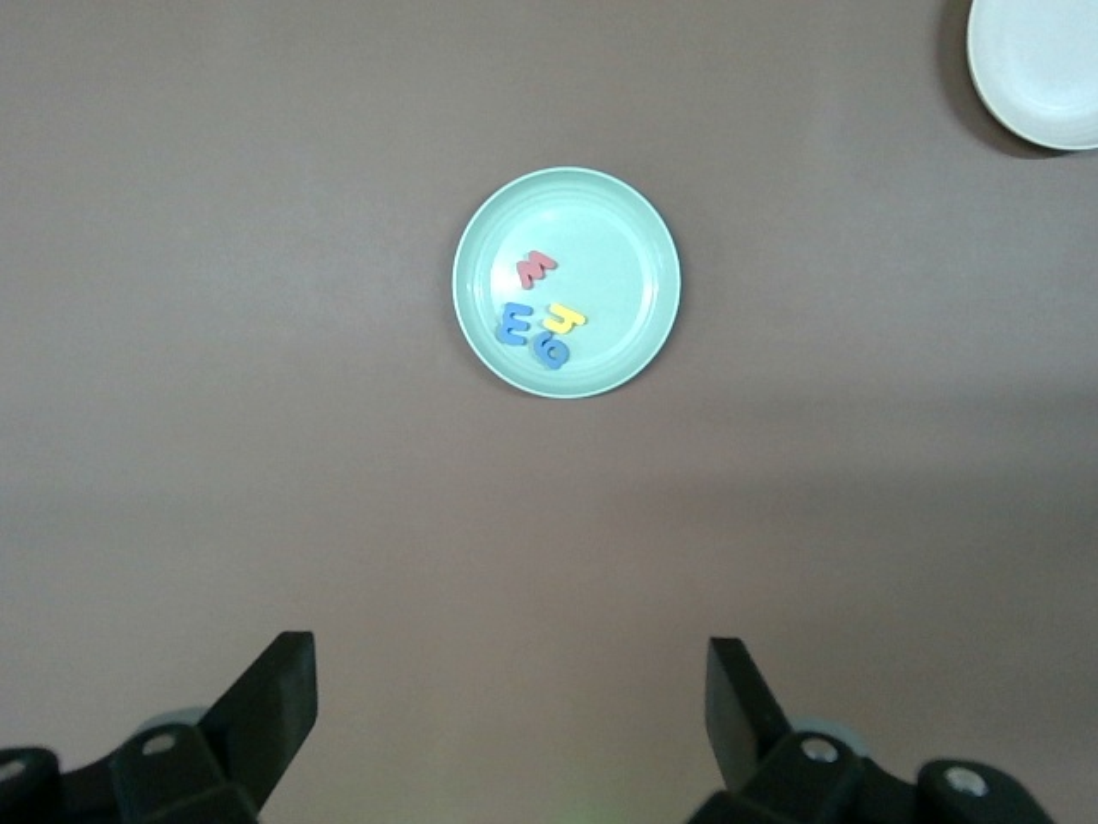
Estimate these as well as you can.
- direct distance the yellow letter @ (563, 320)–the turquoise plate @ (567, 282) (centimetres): 3
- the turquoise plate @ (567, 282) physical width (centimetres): 20
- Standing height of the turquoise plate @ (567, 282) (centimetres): 2
